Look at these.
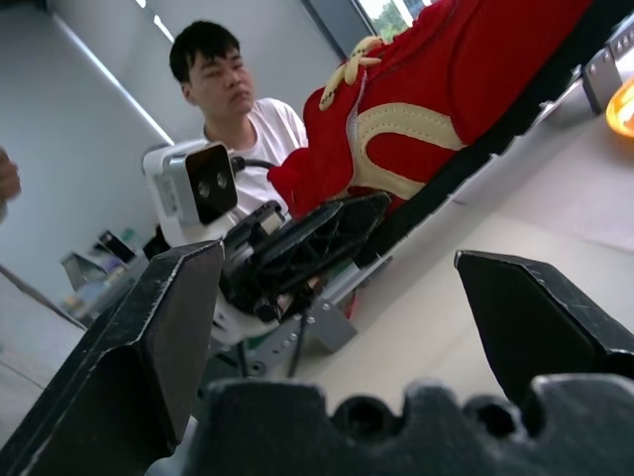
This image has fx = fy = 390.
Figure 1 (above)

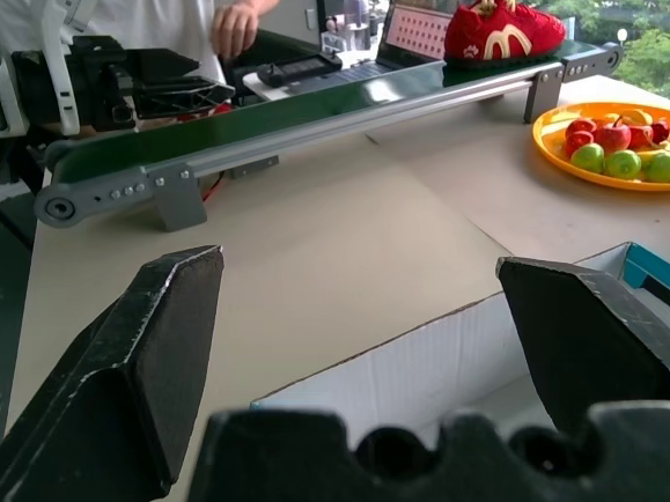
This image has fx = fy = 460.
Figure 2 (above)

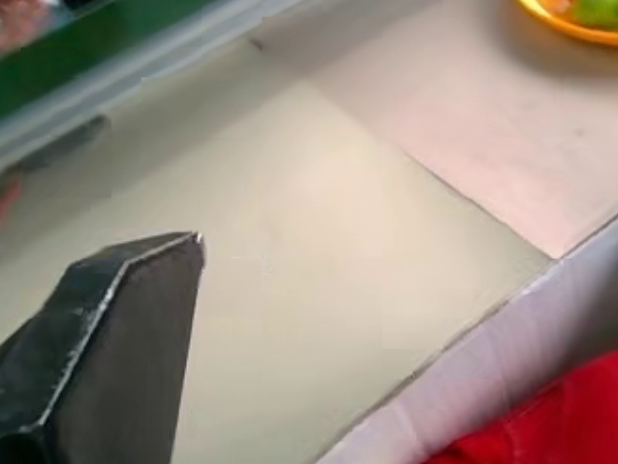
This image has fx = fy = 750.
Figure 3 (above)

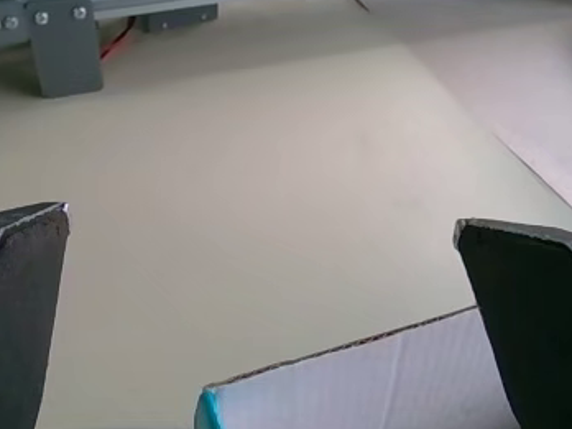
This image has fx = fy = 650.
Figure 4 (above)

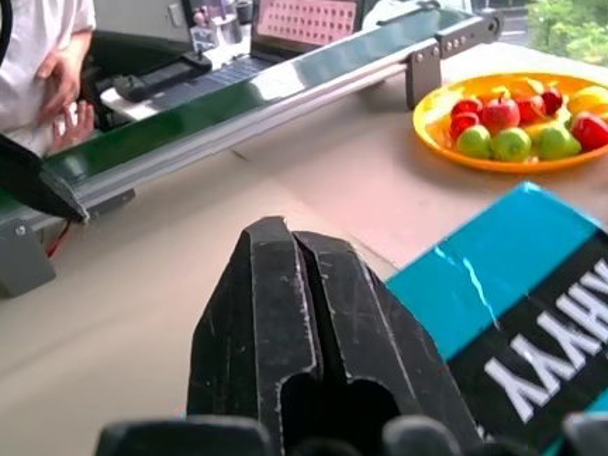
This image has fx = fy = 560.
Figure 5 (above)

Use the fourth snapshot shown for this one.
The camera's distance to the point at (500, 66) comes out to 485 millimeters.
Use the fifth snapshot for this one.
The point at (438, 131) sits 575 millimeters from the camera.
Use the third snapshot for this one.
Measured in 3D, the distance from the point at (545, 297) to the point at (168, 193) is 270 millimeters.
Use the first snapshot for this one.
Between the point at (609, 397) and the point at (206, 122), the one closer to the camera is the point at (609, 397).
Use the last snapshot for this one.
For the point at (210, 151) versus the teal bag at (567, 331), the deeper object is the point at (210, 151).
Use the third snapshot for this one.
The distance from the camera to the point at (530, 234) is 360 millimeters.
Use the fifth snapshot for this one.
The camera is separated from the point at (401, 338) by 69 millimeters.
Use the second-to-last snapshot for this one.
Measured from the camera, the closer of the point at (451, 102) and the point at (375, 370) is the point at (375, 370).
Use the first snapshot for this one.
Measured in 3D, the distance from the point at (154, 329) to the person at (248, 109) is 940 millimeters.
